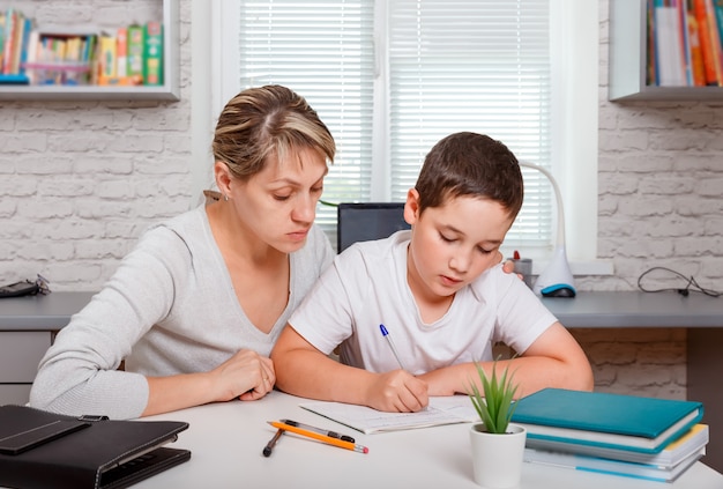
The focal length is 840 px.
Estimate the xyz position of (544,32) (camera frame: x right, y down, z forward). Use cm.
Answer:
(73, -84, 334)

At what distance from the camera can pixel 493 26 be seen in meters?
3.32

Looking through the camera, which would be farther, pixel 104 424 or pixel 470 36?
pixel 470 36

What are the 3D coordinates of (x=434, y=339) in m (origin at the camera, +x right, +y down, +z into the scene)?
(0.14, 0.18, 1.58)

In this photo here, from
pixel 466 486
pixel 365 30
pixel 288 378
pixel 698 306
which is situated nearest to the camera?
pixel 466 486

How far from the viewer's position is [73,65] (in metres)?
2.93

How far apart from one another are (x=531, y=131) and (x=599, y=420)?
246 cm

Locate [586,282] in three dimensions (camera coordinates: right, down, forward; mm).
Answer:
(873, 148, 3264)

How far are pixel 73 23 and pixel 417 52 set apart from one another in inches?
51.6

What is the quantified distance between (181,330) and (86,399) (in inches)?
13.9

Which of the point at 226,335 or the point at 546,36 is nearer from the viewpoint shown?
the point at 226,335

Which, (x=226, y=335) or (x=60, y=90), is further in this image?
(x=60, y=90)

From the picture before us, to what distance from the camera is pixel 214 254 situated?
1641mm

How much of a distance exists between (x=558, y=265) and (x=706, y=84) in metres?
0.81

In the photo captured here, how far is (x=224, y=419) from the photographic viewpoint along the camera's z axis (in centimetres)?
128

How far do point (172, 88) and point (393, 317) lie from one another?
1653 mm

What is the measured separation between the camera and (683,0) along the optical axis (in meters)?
2.95

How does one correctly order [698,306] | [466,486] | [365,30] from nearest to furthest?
1. [466,486]
2. [698,306]
3. [365,30]

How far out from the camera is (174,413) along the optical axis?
1.33m

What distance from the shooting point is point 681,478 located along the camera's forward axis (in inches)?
39.8

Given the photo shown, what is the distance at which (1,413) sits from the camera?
113 centimetres

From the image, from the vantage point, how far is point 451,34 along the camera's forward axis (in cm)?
332

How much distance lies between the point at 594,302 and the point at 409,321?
1.41m
